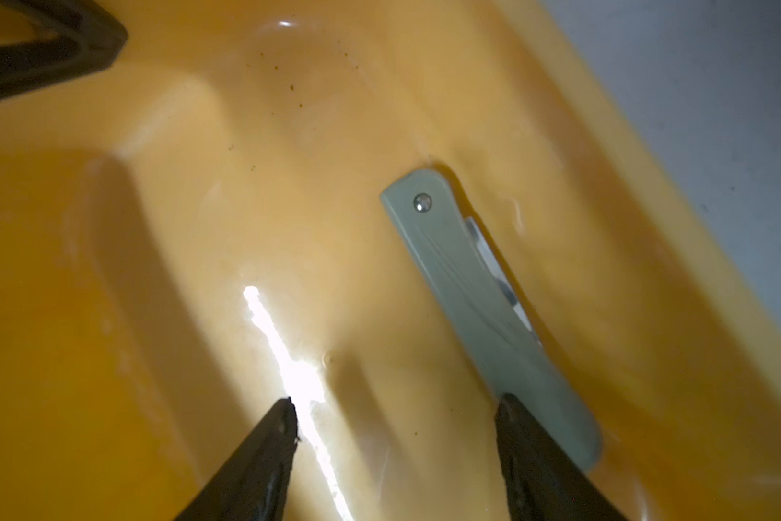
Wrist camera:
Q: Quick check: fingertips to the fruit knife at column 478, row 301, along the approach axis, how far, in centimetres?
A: 2.3 cm
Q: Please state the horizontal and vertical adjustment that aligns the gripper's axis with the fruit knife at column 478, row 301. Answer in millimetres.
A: right by 28 mm, then up by 22 mm
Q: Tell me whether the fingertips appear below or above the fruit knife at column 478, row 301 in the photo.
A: below
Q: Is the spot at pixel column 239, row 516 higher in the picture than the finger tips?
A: no
